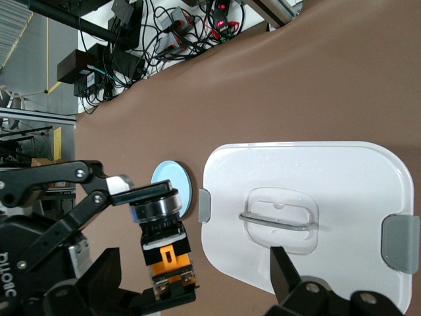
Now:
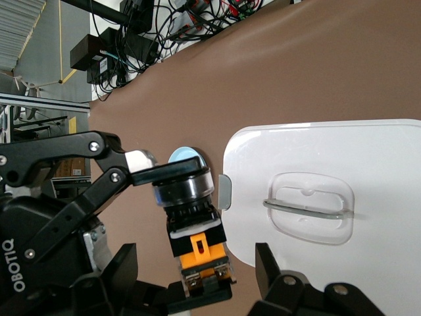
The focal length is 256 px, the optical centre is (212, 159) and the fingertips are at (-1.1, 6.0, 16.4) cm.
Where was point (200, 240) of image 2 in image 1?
[169, 251]
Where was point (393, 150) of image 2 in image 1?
[351, 169]
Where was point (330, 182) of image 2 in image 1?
[298, 196]
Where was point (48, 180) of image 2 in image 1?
[38, 200]
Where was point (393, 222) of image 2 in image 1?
[351, 233]
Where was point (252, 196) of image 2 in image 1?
[230, 209]
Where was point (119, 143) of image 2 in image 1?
[102, 169]
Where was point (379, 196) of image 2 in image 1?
[339, 210]
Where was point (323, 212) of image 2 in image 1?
[292, 224]
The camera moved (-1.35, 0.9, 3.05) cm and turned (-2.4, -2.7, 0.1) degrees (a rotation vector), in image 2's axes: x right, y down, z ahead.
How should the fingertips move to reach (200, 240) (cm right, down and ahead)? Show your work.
In image 1: (169, 251)
Lens distortion: small
Corrected for the turn = (169, 251) rotated by (2.4, 2.7, -0.1) degrees = (182, 239)
Shift in x = 182 − 200 = -18 px
Pixels from centre = 182 − 212 = -30 px
Depth = (focal length × move right − pixels from centre × move ahead) ÷ shift = (256 × (-1.35) − (-30) × 3.05) ÷ (-18) = (-345.6 − (-91.5)) ÷ (-18) = -254.1 ÷ (-18) = 14.1 cm
Right of the camera = (x − centre x) × depth ÷ focal length = (200 − 212) × 14.1 ÷ 256 = -0.7 cm
Down from the camera = (y − centre y) × depth ÷ focal length = (240 − 159) × 14.1 ÷ 256 = 4.5 cm
Offset = (right, down, depth) − fingertips = (-0.7, 4.5, 14.1) − (-1.1, 6.0, 16.4) = (0.4, -1.5, -2.3) cm
Between the fingers? maybe
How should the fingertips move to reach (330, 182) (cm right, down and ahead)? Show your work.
In image 1: (298, 196)
Lens distortion: small
Corrected for the turn = (298, 196) rotated by (2.4, 2.7, -0.1) degrees = (311, 185)
Shift in x = 311 − 330 = -19 px
Pixels from centre = 311 − 212 = 99 px
Depth = (focal length × move right − pixels from centre × move ahead) ÷ shift = (256 × (-1.35) − 99 × 3.05) ÷ (-19) = (-345.6 − 301.95) ÷ (-19) = -647.55 ÷ (-19) = 34.1 cm
Right of the camera ≈ 15.9 cm
Down from the camera ≈ 3.1 cm
Offset = (right, down, depth) − fingertips = (15.9, 3.1, 34.1) − (-1.1, 6.0, 16.4) = (17.0, -2.9, 17.7) cm
Between the fingers? no
